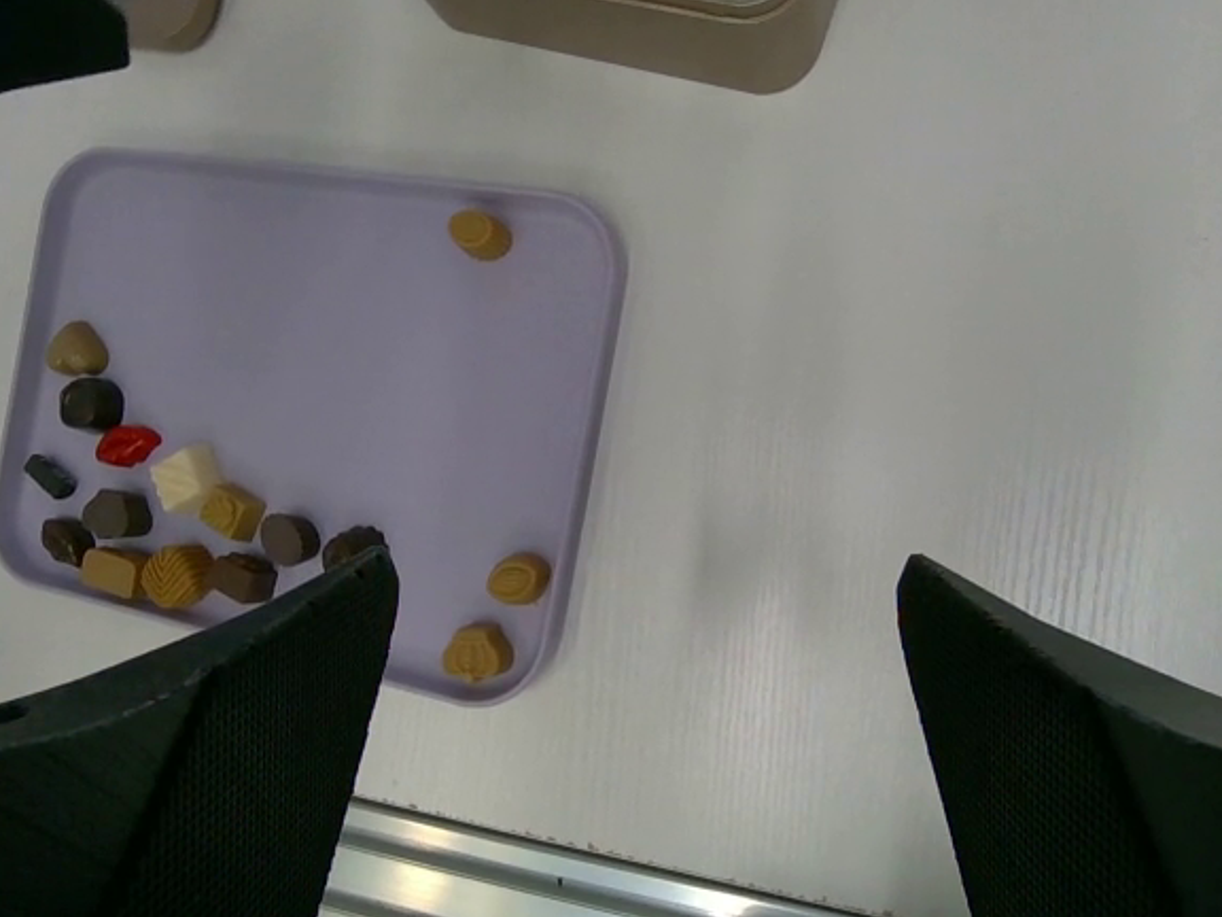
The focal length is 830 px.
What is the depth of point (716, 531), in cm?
33.7
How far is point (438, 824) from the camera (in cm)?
36.3
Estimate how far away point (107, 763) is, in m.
0.072
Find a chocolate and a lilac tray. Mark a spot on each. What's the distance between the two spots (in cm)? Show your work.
Chocolate: pixel (92, 402), depth ≈ 39.6 cm
Lilac tray: pixel (295, 317), depth ≈ 38.7 cm
Difference across the image ≈ 11.0 cm
Depth difference = 39.6 - 38.7 = 0.9 cm
Straight-line distance = √(difference across the image² + depth difference²) = √(11.0² + 0.9²) = 11.0 cm
